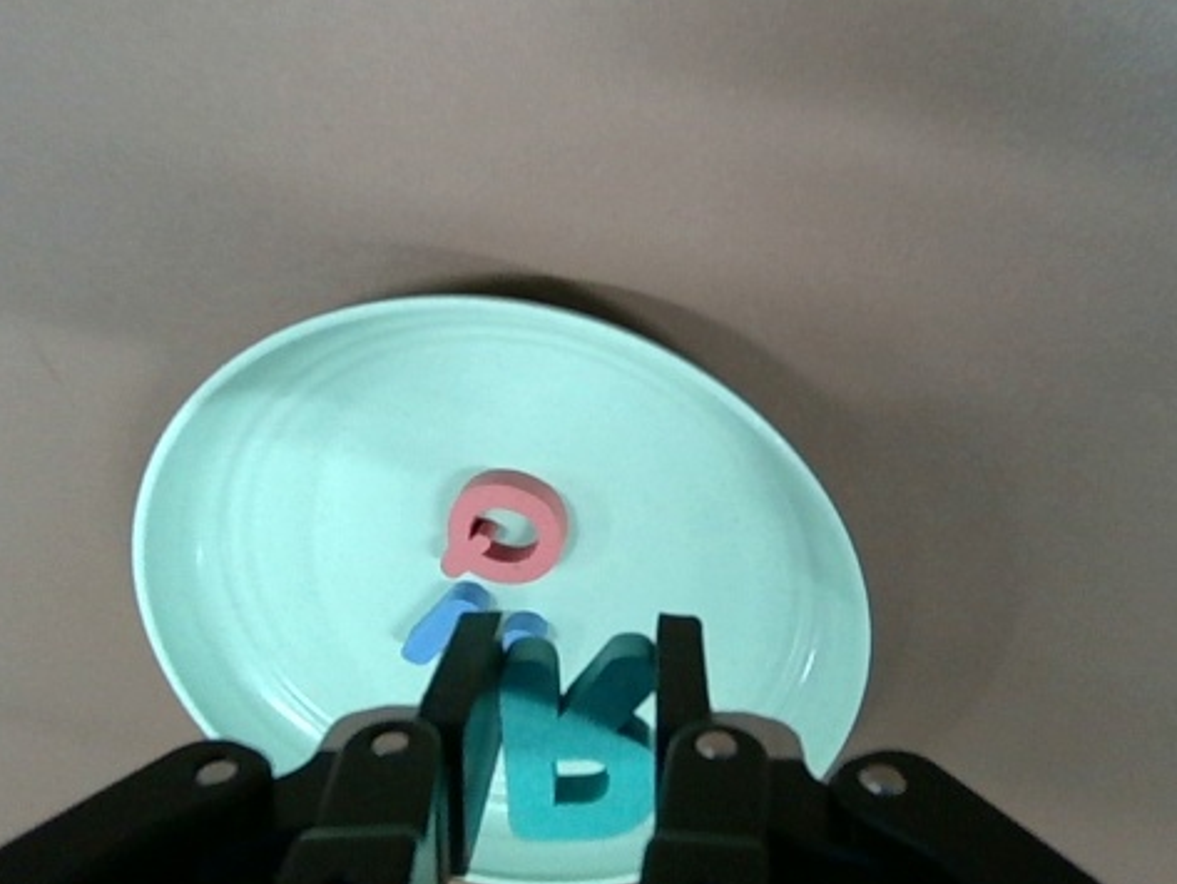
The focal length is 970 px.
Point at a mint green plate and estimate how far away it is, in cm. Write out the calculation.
Location: (307, 479)
Edge pixels: (135, 534), (844, 534)
Span in the image = 844 − 135 = 709 px
Physical span ≈ 18.5 cm
Depth = focal length × physical span / span in the image = 970 × 18.5 / 709 = 25.3 cm
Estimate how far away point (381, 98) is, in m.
0.228
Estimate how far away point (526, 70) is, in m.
0.223
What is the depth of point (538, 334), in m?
0.241
